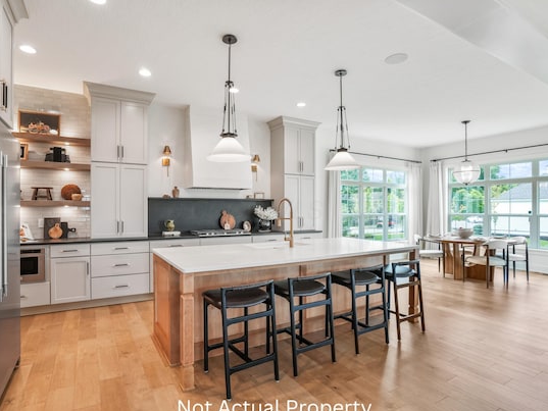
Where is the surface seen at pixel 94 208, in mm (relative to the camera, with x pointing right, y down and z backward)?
(-2343, 41, -4014)

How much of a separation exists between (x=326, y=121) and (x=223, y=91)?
2.32 metres

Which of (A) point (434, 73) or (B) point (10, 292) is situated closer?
(B) point (10, 292)

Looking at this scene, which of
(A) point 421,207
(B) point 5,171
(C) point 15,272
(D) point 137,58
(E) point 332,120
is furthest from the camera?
(A) point 421,207

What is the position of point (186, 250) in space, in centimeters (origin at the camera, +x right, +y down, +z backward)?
(-81, 41, -286)

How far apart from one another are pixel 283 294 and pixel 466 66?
129 inches

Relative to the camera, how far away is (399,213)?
26.7 ft

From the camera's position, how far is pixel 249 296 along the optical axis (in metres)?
2.28

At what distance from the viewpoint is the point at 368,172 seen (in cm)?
758

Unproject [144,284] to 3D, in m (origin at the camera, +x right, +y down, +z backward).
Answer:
(-1.75, 1.06, -4.17)

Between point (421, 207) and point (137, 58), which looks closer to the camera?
point (137, 58)

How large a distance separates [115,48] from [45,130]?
1807mm

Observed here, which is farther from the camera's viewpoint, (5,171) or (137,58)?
(137,58)

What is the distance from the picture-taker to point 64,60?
10.9ft

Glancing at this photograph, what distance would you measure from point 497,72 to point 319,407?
406 cm

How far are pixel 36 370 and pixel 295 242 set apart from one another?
8.52 feet

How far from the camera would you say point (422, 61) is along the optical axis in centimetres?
352

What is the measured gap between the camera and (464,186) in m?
7.80

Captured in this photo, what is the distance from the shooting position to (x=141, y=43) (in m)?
3.02

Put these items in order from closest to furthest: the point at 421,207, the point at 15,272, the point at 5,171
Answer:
the point at 5,171
the point at 15,272
the point at 421,207

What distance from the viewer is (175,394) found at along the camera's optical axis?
211 centimetres

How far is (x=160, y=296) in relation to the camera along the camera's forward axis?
2.79 m

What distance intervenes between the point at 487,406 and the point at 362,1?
293 cm
